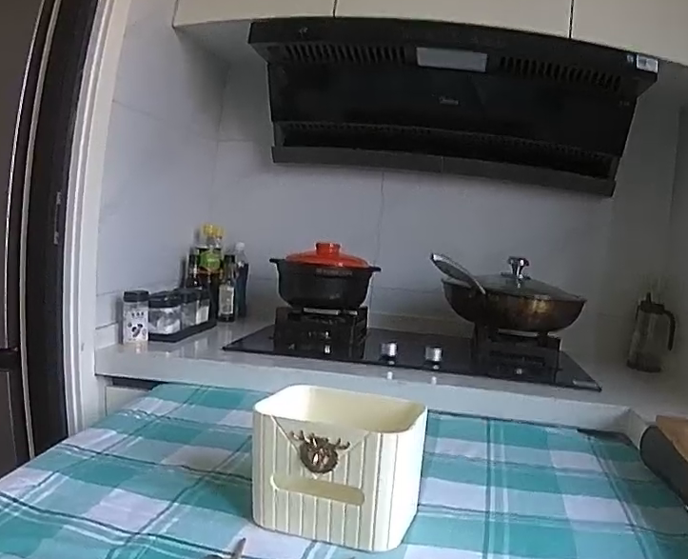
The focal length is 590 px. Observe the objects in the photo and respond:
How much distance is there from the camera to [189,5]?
4.120 ft

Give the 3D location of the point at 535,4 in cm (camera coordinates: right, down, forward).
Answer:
(37.4, -61.7, 112.1)

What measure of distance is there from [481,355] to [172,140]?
89.2 centimetres

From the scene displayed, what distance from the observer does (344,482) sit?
0.526m

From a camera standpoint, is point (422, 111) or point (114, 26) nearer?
point (114, 26)

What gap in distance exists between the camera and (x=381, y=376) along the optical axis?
1022 mm

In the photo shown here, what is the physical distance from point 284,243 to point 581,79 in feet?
2.905

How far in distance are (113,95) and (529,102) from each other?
922 millimetres

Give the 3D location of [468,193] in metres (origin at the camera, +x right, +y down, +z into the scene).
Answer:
(0.324, -0.237, 1.540)

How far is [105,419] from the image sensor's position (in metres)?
0.864

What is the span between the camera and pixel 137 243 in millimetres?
1269

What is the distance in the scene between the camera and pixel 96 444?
0.760m

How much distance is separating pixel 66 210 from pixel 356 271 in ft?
2.059

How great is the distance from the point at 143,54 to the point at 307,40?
0.354m

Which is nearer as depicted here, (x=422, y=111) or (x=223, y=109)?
(x=422, y=111)

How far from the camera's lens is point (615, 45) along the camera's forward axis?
3.591 ft

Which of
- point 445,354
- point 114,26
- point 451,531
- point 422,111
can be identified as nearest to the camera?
point 451,531

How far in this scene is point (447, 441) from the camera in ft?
2.817

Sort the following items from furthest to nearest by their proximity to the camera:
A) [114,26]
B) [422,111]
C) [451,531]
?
[422,111] > [114,26] > [451,531]

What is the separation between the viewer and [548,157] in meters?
1.384

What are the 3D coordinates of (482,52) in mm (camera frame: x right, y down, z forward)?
(278, -509, 1193)

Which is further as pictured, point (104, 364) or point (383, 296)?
point (383, 296)

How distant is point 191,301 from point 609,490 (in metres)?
0.982
